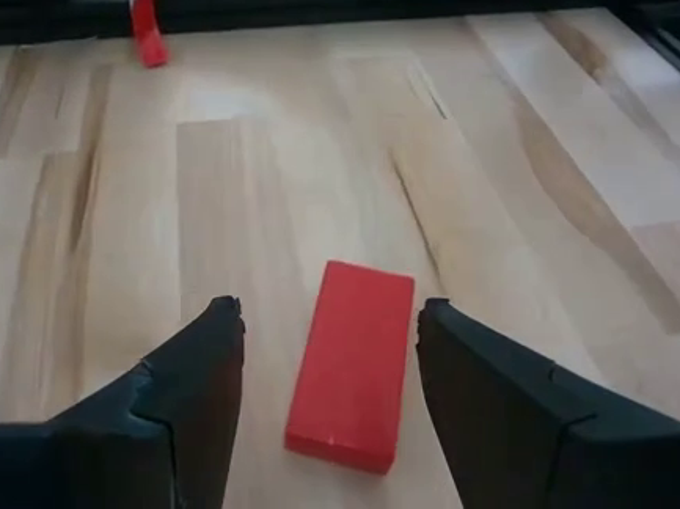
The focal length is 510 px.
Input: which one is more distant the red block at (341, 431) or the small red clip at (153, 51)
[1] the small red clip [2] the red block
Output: [1]
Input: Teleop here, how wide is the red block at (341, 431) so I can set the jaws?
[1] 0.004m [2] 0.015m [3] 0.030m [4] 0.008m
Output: [3]
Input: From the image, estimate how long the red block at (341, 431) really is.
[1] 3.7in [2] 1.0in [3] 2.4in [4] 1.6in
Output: [3]
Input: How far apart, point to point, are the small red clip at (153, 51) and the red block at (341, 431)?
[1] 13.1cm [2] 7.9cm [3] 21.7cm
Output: [3]
